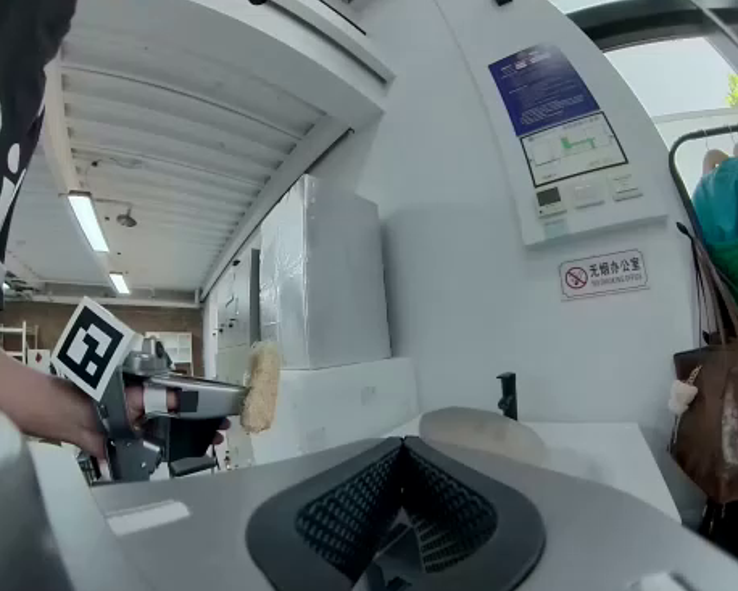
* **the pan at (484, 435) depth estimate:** 56.0 centimeters
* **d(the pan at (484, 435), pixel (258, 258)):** 118.2 centimeters
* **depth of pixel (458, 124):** 88.8 centimeters
